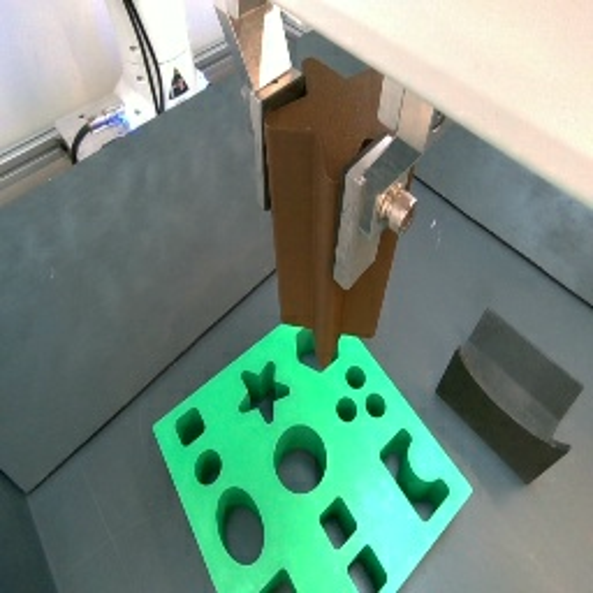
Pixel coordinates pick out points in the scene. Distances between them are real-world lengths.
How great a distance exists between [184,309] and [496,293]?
437 millimetres

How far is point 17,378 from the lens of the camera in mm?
369

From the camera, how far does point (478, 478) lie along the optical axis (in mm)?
396

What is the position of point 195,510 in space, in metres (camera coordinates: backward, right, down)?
(-0.335, -0.087, 0.147)

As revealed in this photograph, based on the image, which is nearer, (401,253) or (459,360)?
(459,360)

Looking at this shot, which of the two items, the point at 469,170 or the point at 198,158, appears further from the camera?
the point at 469,170

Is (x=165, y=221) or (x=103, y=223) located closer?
(x=103, y=223)

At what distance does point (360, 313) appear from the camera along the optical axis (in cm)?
19.1

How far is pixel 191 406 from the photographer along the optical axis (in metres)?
0.39

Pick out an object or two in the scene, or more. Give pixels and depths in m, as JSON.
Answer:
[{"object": "green block", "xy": [313, 464], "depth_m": 0.400}]

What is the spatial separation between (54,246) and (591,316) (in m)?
0.68

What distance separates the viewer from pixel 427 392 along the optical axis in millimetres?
445

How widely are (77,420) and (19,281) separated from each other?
128mm

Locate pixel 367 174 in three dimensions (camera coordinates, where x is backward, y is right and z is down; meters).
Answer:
(-0.116, 0.025, -0.030)

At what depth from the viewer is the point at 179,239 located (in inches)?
18.02

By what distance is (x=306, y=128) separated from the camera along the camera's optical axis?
13.2 centimetres

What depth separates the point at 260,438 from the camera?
368 mm

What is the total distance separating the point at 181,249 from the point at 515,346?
42.6 centimetres
